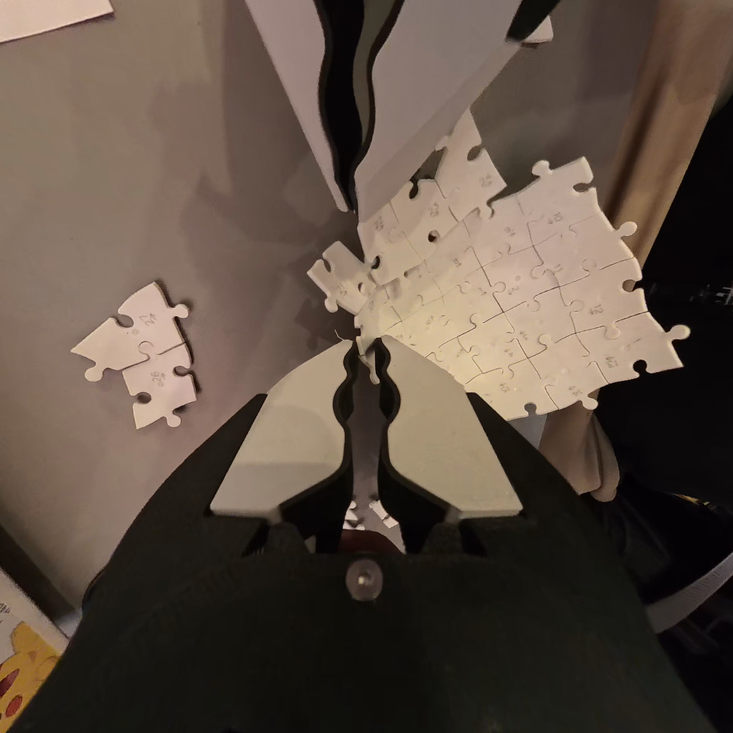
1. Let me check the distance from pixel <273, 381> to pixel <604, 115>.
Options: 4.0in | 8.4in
8.4in
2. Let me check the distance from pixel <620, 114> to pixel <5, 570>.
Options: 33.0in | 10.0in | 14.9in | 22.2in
14.9in
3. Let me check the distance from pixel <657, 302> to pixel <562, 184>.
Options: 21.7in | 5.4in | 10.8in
5.4in
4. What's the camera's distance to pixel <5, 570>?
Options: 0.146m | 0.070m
0.146m
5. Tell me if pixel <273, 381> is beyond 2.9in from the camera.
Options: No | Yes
Yes
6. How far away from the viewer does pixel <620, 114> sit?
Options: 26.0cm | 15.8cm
15.8cm
